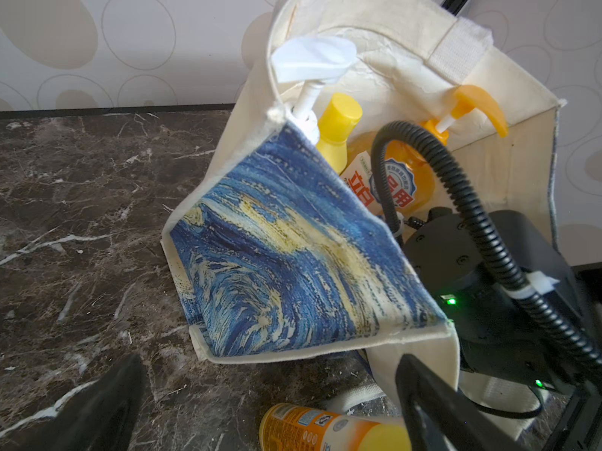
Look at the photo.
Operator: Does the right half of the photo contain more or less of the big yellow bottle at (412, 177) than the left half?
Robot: More.
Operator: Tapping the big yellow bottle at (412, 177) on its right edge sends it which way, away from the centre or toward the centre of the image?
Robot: Toward the centre.
